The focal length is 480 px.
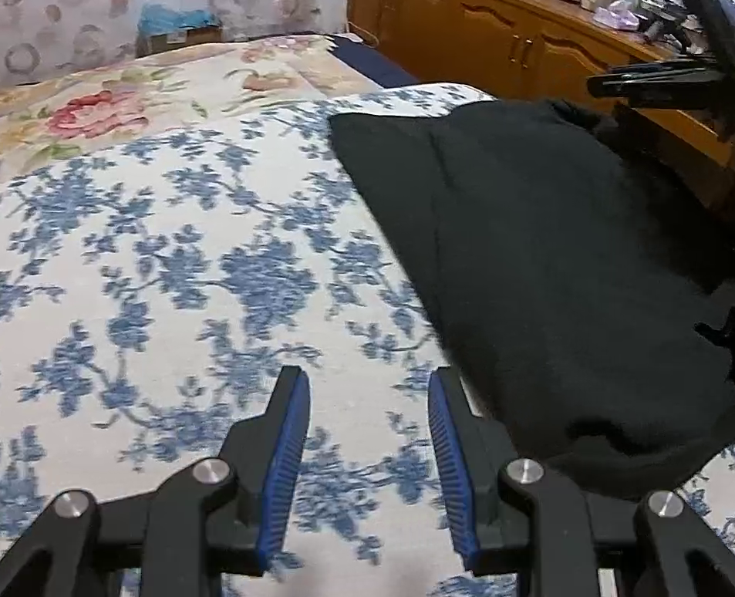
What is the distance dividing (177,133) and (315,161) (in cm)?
12.9

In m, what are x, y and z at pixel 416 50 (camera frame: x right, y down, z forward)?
(0.211, -1.054, 1.815)

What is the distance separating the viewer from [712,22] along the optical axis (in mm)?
188

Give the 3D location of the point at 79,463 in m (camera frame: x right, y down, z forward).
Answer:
(-0.122, 0.073, 0.166)

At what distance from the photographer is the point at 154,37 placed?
1558mm

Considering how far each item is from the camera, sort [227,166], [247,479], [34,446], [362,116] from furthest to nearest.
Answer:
[362,116] > [227,166] > [34,446] > [247,479]

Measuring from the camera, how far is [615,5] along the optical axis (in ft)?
3.630

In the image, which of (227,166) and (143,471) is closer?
(143,471)

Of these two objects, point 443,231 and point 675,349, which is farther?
point 443,231

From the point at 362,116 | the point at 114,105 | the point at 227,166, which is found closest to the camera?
the point at 227,166

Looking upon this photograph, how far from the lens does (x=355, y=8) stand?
6.791 feet

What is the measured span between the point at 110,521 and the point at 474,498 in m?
0.063

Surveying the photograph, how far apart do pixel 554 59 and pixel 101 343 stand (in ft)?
4.932

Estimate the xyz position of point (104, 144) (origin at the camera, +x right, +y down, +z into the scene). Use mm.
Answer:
(-554, -311, 843)

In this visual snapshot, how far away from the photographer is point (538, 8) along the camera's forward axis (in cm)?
123.7

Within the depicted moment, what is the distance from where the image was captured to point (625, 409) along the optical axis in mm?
181

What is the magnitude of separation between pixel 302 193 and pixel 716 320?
11.05 inches

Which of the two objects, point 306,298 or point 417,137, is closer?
point 306,298

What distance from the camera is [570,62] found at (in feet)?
4.036

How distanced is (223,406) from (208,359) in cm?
2.7

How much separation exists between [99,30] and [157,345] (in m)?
2.027

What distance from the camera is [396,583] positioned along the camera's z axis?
15.2 cm

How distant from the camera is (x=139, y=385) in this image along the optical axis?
0.650 feet
